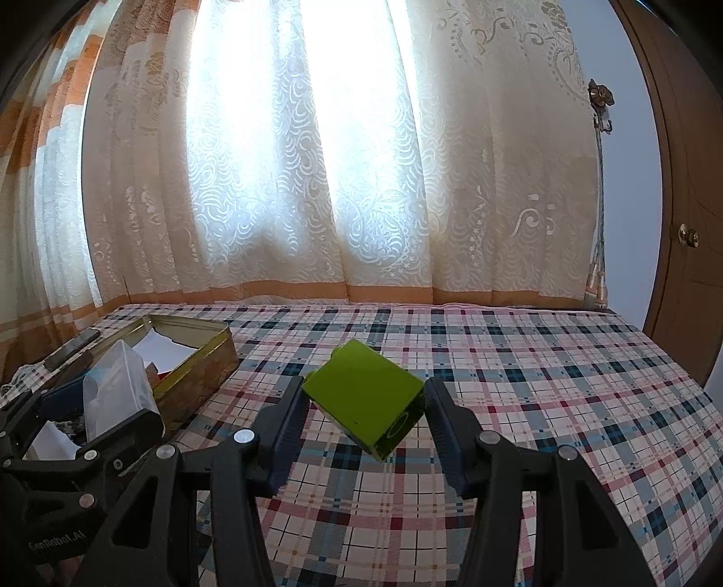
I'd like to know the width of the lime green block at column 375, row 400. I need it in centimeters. ~4.3 cm
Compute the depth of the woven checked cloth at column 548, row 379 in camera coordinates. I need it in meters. ~0.252 m
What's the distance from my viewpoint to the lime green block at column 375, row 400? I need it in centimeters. ~9.7 cm
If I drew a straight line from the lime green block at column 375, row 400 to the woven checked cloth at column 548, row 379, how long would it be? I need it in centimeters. ~25.7 cm
